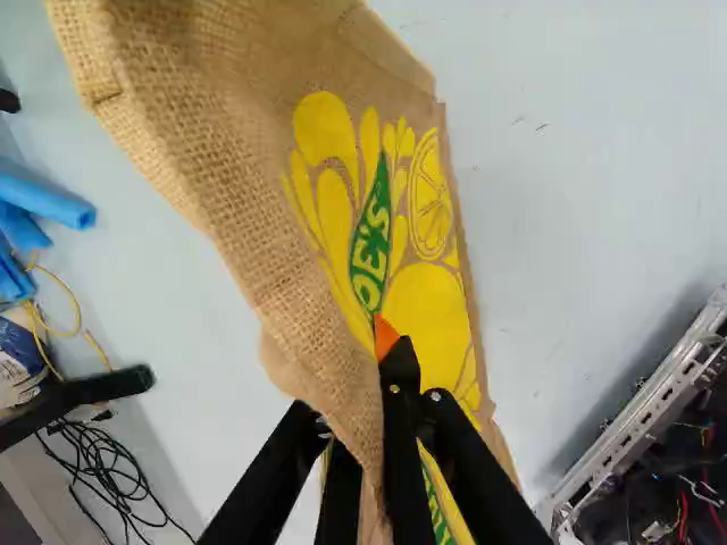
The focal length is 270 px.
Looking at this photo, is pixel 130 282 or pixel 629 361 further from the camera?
pixel 130 282

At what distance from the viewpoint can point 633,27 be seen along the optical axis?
1.223 feet

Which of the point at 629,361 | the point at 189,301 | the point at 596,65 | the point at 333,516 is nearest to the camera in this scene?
the point at 333,516

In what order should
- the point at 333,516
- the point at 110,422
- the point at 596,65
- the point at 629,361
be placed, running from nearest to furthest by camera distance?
1. the point at 333,516
2. the point at 596,65
3. the point at 629,361
4. the point at 110,422

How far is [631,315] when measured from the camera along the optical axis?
0.46 m

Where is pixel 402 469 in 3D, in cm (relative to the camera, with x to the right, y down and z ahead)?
(1.0, 6.5, 9.4)

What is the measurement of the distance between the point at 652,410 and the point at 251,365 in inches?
29.65

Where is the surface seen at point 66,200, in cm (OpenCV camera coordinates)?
(-66.6, -17.9, 56.6)

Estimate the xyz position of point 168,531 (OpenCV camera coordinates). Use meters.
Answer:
(-0.661, 0.802, 0.841)

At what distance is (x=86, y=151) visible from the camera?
56.8 cm

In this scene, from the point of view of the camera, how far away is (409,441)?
0.10 m

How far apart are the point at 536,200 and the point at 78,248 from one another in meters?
0.99

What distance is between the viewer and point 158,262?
60.1 cm

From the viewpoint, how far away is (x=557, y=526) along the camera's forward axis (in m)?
0.48

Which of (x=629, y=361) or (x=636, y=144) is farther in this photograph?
(x=629, y=361)

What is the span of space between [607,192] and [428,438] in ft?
1.68

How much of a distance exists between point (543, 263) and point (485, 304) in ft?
0.39

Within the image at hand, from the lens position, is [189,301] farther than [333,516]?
Yes

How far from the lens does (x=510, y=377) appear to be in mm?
526

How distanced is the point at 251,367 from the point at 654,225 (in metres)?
0.81

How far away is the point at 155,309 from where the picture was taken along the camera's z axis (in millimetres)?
633

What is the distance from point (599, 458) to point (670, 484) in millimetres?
94

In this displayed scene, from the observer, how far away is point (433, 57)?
1.401ft
